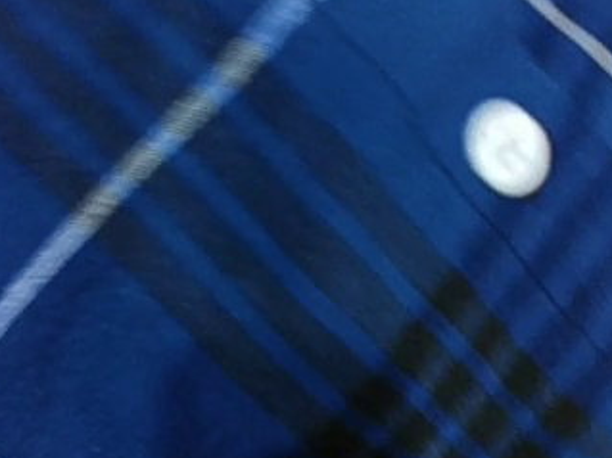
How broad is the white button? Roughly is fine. 0.02m
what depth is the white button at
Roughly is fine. 0.11m
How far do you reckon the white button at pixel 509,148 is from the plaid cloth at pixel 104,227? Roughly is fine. 0.07m
